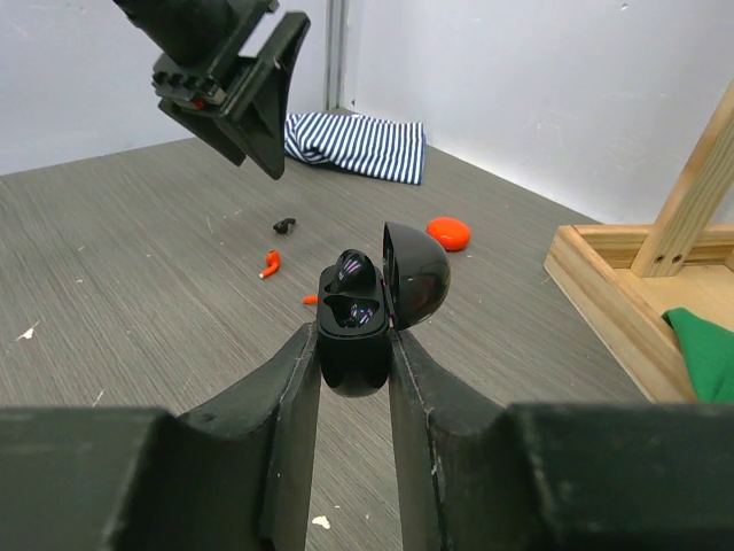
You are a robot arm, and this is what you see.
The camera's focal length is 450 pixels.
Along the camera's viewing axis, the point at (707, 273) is 0.50 m out.
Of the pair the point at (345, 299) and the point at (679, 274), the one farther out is the point at (679, 274).
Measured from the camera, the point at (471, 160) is 0.74 m away.
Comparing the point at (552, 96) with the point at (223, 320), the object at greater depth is the point at (552, 96).
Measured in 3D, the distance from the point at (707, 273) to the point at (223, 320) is 0.52 m.
